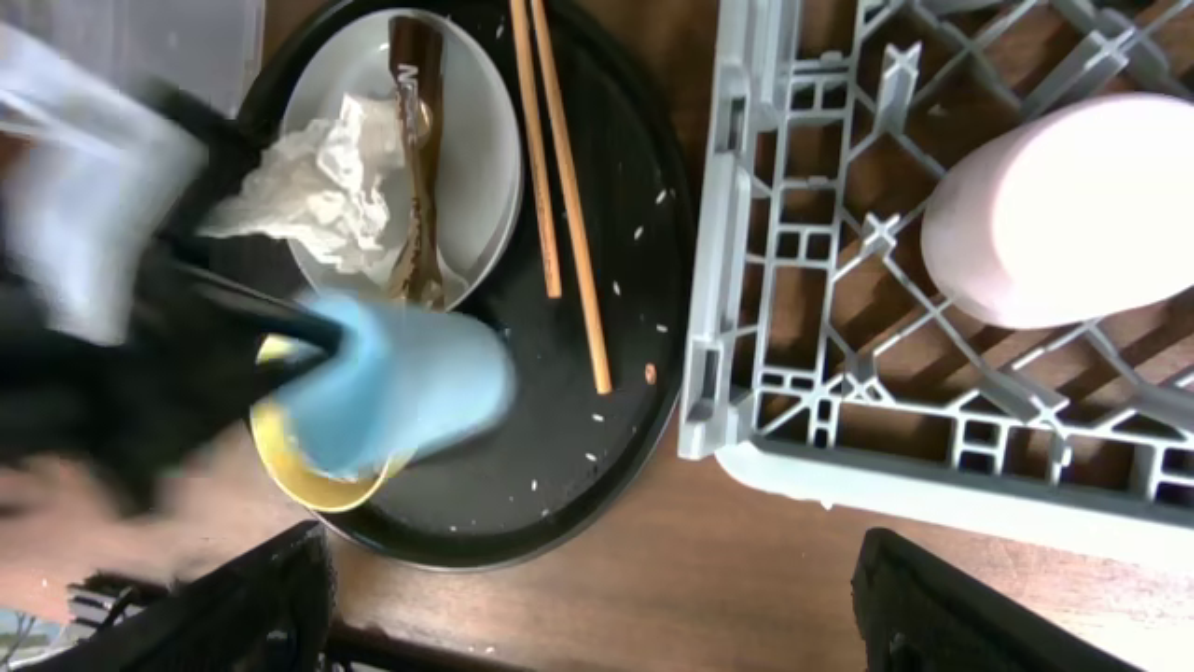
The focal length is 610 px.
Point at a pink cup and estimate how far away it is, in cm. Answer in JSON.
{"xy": [1073, 196], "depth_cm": 16.4}
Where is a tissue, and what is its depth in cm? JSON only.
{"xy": [329, 168], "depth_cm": 37.0}
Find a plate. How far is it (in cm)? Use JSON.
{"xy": [474, 168], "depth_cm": 36.1}
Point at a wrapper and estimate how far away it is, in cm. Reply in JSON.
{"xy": [415, 152], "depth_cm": 34.4}
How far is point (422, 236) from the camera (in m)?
0.34
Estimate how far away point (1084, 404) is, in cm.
25.2
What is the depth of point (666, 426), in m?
0.31
